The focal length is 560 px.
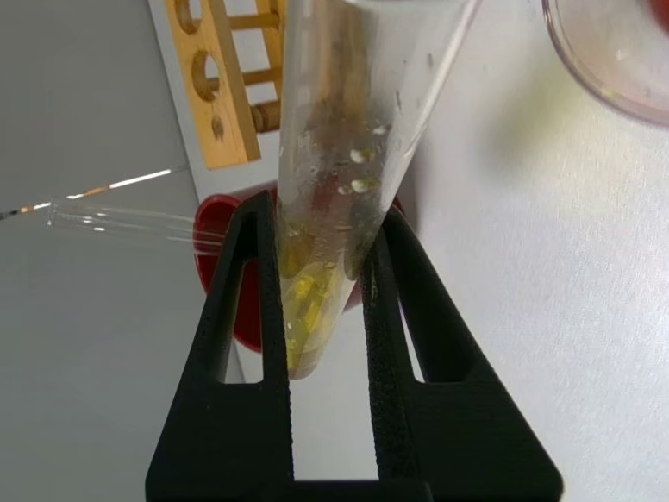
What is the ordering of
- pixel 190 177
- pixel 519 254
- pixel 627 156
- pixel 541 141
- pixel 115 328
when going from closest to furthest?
pixel 627 156 < pixel 541 141 < pixel 519 254 < pixel 115 328 < pixel 190 177

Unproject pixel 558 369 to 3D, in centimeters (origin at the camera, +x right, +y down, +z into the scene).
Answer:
(10.0, 5.3, 26.5)

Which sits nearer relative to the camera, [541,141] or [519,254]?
[541,141]

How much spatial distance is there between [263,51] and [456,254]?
17.2 centimetres

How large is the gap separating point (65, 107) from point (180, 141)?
95 mm

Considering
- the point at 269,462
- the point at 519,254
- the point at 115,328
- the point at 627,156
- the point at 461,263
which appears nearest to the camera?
the point at 269,462

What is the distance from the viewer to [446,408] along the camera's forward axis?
8.0 centimetres

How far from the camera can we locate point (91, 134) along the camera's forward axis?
1.307ft

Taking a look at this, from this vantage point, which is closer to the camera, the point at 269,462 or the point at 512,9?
the point at 269,462

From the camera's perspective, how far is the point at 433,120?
0.881ft

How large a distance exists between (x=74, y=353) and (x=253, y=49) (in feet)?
0.849

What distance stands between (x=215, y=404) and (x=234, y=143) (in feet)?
0.581

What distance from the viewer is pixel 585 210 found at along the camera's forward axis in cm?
23.2

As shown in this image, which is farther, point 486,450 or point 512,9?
point 512,9

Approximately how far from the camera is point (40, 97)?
372 millimetres

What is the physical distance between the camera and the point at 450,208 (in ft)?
0.915

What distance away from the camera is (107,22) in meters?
0.400

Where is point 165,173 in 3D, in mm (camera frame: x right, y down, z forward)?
(-139, -63, 442)

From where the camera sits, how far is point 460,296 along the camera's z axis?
0.292 meters

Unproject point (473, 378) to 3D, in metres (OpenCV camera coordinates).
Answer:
(0.020, 0.018, 0.085)

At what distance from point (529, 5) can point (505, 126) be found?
0.158ft

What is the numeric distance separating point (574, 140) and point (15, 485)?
16.52 inches

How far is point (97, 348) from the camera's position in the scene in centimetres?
41.6
